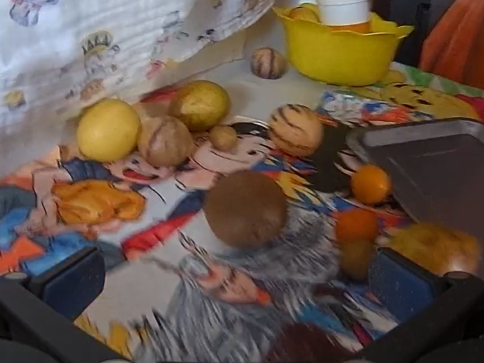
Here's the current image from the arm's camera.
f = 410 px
Operator: Which one, the yellow-green fruit at (200,105) or the white-capped jar at (343,0), is not the rightmost of the two?
Robot: The yellow-green fruit.
Operator: Is it wrong to say the white-capped jar at (343,0) isn't to the left of the yellow lemon at (109,130)?
Robot: No.
Operator: Drawing a vertical divider line midway between the yellow-green fruit at (200,105) and the yellow lemon at (109,130), which side of it is the yellow-green fruit at (200,105) on, left or right?
Robot: Right.
Operator: If the camera pans left, will the yellow bowl at (337,50) drift toward the middle of the frame?
Robot: No.
Operator: Would the test x < width / 2 evaluate to true for the cartoon-print cloth at (77,210)?
Robot: Yes.
Operator: With y measured downward from the top of the image, whose center has the higher y number, the white-capped jar at (343,0) or the yellow lemon at (109,130)?
Robot: The yellow lemon.
